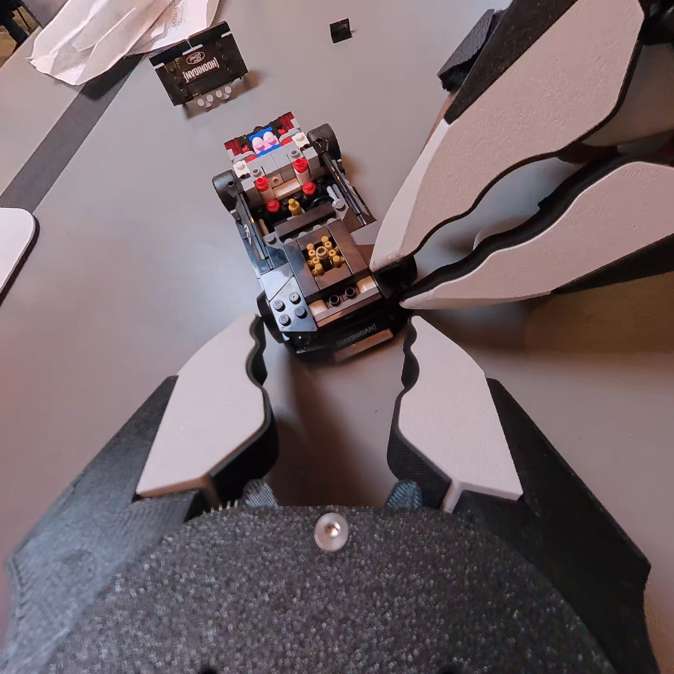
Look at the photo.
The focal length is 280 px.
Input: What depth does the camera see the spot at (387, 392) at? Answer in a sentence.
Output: Relative to the camera, the spot at (387, 392) sits at a depth of 140 millimeters.
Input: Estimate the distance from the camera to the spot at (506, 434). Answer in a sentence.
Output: The depth of the spot at (506, 434) is 72 millimeters.
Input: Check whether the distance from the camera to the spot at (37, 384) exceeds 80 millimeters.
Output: Yes
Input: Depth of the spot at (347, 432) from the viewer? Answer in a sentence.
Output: In this image, the depth of the spot at (347, 432) is roughly 136 millimeters.
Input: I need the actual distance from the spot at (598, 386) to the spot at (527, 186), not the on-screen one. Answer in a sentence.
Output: Measured point to point, the spot at (598, 386) and the spot at (527, 186) are 115 millimeters apart.
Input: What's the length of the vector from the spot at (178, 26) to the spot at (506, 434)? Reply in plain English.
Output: Straight-line distance, the spot at (178, 26) to the spot at (506, 434): 417 millimeters.
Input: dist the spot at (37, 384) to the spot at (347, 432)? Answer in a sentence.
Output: The vector from the spot at (37, 384) to the spot at (347, 432) has a length of 192 millimeters.
